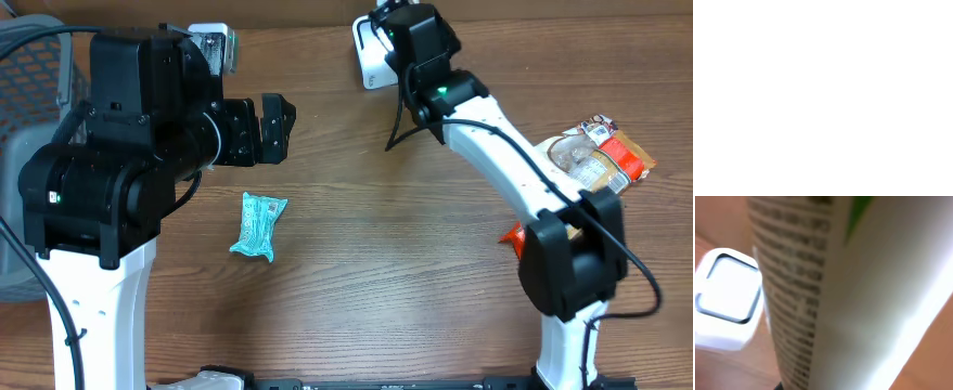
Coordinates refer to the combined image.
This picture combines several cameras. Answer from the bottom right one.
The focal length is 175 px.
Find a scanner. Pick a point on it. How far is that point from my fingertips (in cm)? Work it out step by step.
Where the fingertips would meet: at (824, 356), depth ≈ 9.5 cm
Scanner: at (722, 301), depth ≈ 22.2 cm
Forward = object depth - fingertip depth = 22.2 - 9.5 = 12.7 cm
Right of the fingertips ≈ -13.2 cm
Down from the fingertips ≈ -2.3 cm
Total distance = √(forward² + right² + down²) = √(12.7² + (-13.2)² + (-2.3)²) = 18.5 cm
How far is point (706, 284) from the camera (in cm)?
21.5
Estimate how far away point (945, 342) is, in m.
0.397
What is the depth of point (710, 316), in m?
0.212
